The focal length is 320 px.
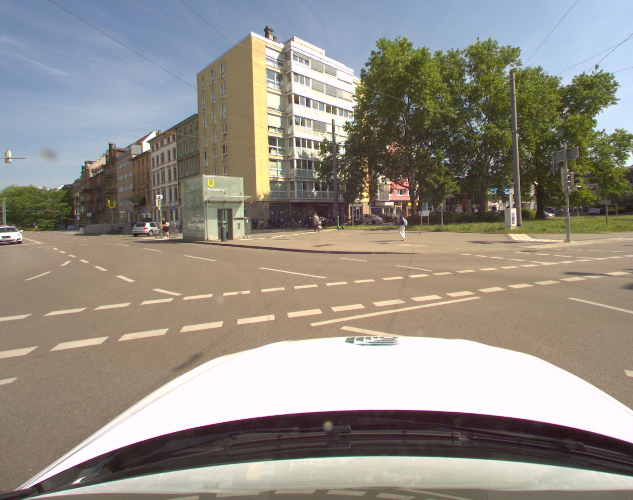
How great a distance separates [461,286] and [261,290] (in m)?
3.94

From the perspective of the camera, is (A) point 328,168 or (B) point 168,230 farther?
(A) point 328,168

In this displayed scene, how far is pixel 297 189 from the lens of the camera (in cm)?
4063

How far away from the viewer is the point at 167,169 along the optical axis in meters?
60.5

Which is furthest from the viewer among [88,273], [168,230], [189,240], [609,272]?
[168,230]

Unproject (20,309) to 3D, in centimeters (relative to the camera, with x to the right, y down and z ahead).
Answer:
(-514, 98, 680)

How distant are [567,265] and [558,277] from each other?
6.11 ft

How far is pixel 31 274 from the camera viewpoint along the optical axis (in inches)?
447

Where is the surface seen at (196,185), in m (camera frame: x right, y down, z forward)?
(-7.61, -4.20, 22.24)

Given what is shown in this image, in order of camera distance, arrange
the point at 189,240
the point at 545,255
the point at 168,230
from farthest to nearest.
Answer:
the point at 168,230 > the point at 189,240 > the point at 545,255

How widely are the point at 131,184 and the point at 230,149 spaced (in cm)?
4408

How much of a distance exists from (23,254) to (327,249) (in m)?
15.5

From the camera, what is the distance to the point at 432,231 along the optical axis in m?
21.1

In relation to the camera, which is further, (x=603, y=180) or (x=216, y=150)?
(x=216, y=150)

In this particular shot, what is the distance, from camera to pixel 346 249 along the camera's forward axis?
13707mm

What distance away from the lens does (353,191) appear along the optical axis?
94.6 ft

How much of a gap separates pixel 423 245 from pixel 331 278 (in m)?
8.12

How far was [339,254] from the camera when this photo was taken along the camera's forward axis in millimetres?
12581

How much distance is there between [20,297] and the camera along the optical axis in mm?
7884

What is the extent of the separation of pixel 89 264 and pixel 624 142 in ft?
147

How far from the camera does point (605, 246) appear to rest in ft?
36.6

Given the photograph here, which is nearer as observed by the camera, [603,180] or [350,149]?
[603,180]

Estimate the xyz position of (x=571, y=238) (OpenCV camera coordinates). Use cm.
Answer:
(1222, -45, 1384)
